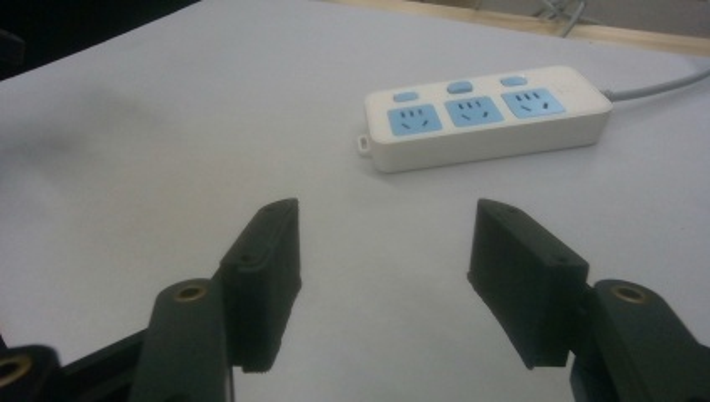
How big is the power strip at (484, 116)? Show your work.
Actual size ≈ 16.7 cm
Edges: (368, 133), (609, 100)
Apparent size = sqrt((609 - 368)^2 + (133 - 100)^2) = 243 px
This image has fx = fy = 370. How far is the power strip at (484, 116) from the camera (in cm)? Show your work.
Depth = focal length * actual size / apparent size = 370 * 16.7 / 243 = 25.4 cm
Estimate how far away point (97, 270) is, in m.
0.234
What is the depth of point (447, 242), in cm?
21.8
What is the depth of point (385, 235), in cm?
22.7
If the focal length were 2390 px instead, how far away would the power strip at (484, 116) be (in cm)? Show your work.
Depth = focal length * actual size / apparent size = 2390 * 16.7 / 243 = 164.3 cm
